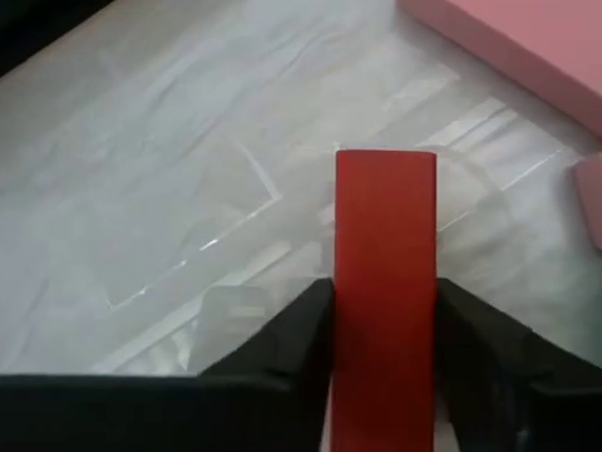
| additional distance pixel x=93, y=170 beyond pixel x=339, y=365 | 31 mm |
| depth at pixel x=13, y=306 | 123 mm |
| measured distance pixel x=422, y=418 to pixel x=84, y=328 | 94 mm |
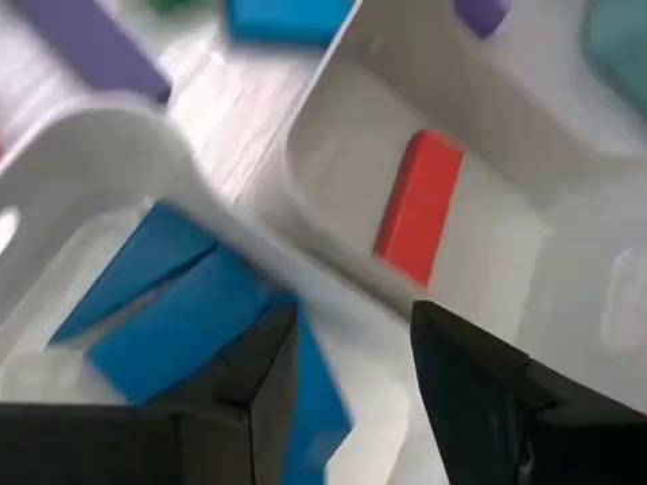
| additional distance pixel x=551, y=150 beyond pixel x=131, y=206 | 67 mm |
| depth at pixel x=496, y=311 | 263 mm |
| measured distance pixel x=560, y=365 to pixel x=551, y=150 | 116 mm |
